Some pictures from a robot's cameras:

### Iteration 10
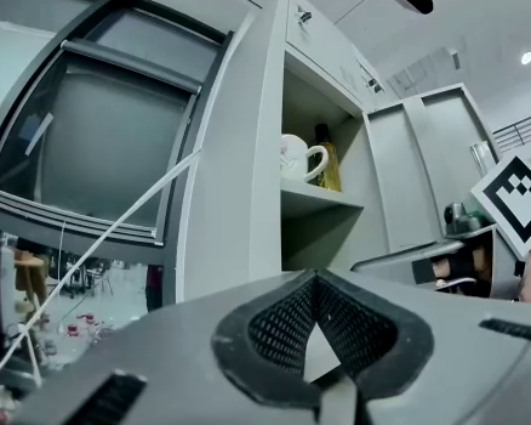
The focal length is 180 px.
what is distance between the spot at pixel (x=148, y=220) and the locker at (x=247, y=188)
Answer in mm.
Roughly 758 mm.
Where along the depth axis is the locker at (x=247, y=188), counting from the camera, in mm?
Close to 173 mm.
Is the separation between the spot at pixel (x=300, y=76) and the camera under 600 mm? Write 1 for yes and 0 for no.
1

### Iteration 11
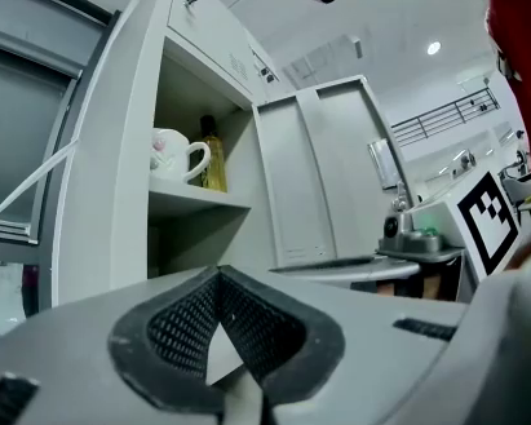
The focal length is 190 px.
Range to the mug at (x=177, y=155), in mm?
Estimated at 261 mm.
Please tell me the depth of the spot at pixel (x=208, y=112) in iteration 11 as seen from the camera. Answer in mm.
The camera is 395 mm from the spot at pixel (x=208, y=112) in iteration 11.
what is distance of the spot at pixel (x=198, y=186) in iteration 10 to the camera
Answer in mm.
Looks like 458 mm.
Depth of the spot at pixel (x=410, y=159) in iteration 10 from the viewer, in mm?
The depth is 283 mm.
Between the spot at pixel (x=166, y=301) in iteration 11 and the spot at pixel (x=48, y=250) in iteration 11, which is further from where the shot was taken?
The spot at pixel (x=48, y=250) in iteration 11 is the more distant one.
